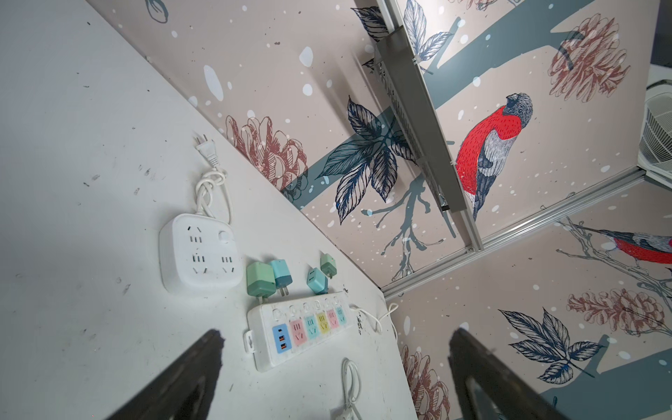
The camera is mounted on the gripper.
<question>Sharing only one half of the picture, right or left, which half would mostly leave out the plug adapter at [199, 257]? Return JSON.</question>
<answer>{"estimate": "right"}</answer>
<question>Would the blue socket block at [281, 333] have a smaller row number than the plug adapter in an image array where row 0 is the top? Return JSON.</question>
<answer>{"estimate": "no"}</answer>
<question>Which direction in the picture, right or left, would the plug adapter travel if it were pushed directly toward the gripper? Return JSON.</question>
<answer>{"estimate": "right"}</answer>
